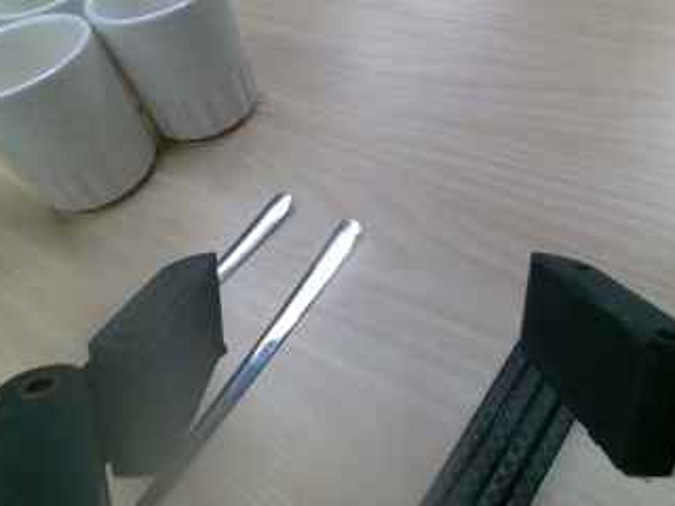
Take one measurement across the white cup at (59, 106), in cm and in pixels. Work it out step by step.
Real size ≈ 6.0 cm
Edges: (2, 159), (108, 63)
Size in the image = sqrt((108 - 2)^2 + (159 - 63)^2) = 143 px
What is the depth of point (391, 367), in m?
0.154
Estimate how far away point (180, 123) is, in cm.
22.7
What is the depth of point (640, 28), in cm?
23.8
